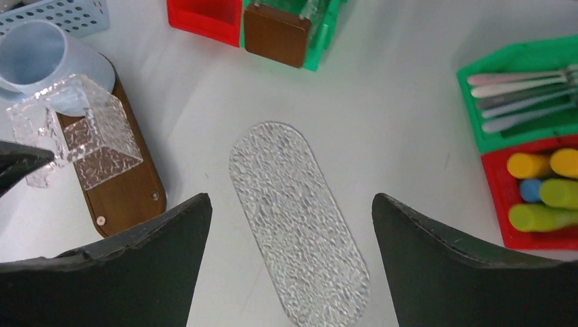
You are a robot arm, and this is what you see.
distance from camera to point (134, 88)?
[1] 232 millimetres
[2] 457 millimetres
2
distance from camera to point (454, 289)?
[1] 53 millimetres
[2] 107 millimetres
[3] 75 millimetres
3
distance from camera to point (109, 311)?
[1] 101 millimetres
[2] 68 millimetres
2
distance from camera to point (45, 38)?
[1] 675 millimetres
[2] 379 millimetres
2
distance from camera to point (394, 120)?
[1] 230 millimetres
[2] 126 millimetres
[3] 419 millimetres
3
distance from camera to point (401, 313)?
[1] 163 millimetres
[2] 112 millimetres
2
